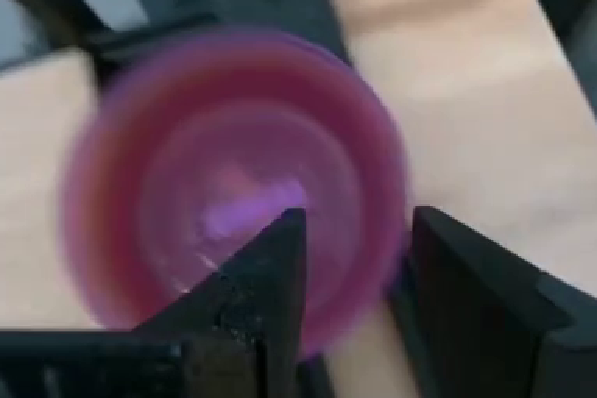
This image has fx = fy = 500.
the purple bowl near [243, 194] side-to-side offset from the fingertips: 3.7 cm to the left
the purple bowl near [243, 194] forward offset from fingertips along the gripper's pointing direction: 8.8 cm
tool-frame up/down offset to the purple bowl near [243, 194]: 3.7 cm down
